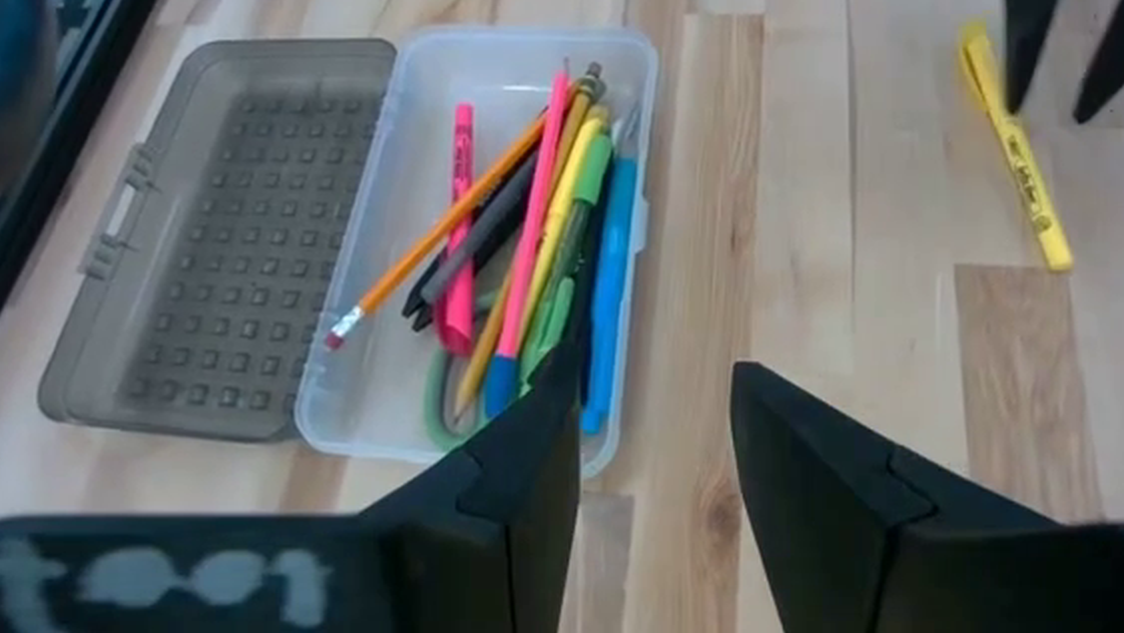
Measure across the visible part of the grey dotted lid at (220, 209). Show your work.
Physical size: about 21.6 cm
Edge pixels: (162, 431), (265, 41)
Apparent size = sqrt((265 - 162)^2 + (431 - 41)^2) = 403 px
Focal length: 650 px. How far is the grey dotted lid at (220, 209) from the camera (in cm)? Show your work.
Distance = focal length * physical size / apparent size = 650 * 21.6 / 403 = 34.8 cm
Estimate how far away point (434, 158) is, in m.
0.35
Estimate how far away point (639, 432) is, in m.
0.28
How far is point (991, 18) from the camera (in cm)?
33.6
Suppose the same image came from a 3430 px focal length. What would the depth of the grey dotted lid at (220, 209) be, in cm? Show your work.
Distance = focal length * physical size / apparent size = 3430 * 21.6 / 403 = 183.8 cm
